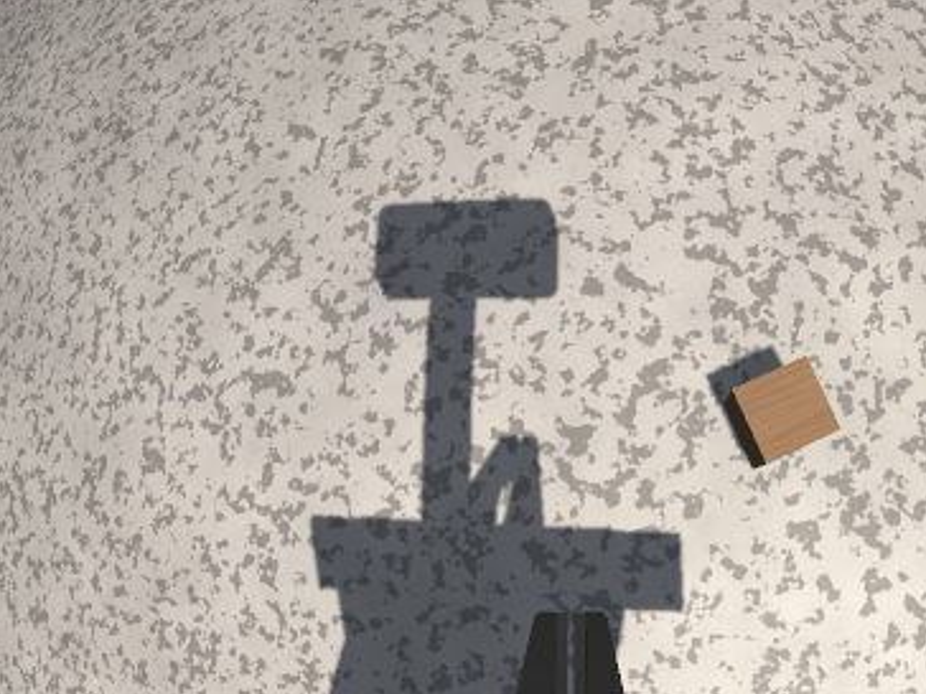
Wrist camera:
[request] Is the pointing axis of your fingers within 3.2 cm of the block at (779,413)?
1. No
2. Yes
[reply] 1
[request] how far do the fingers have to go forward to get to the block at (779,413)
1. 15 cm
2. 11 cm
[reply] 2
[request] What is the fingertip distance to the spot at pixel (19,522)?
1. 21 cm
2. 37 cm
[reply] 2
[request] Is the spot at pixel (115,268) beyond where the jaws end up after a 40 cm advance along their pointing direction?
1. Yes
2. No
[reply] 2
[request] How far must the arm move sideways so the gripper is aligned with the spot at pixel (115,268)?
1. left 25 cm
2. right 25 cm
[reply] 1
